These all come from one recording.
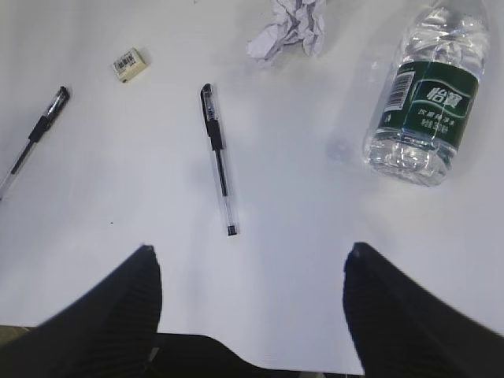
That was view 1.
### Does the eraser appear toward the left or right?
Left

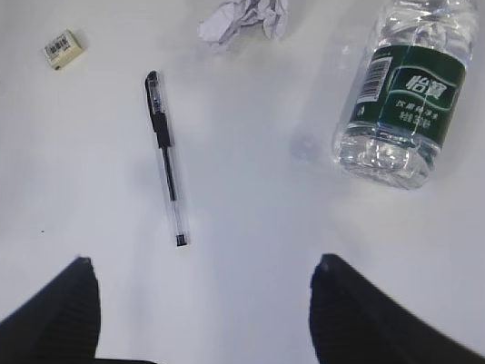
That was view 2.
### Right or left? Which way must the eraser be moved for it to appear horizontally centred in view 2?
Right

